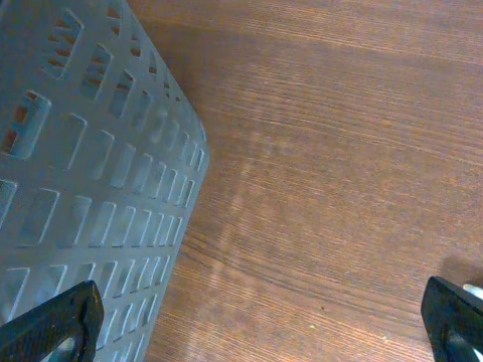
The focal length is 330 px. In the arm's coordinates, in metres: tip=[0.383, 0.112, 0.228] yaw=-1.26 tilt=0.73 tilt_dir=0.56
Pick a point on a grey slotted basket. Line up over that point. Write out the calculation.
Grey slotted basket: pixel (76, 154)
Spot straight below the gripper: (317, 275)
Error right in the picture ≈ -0.101 m
Error up in the picture ≈ 0.062 m
Picture right, in the arm's axes = (cos(yaw), sin(yaw)) = (cos(-1.26), sin(-1.26)) = (0.306, -0.952)
Picture up, in the arm's axes = (-sin(yaw), cos(yaw)) = (0.952, 0.306)
Move = error right × picture right + error up × picture up = -0.101 × (0.306, -0.952) + 0.062 × (0.952, 0.306) = (0.028, 0.115) m
New position = tip + move = (0.383, 0.112) + (0.028, 0.115) = (0.411, 0.227) m
Length of the move = √(0.028² + 0.115²) = 0.118 m
Lined up before the move (within 0.02 m)? 0.118 ≥ 0.02, so no
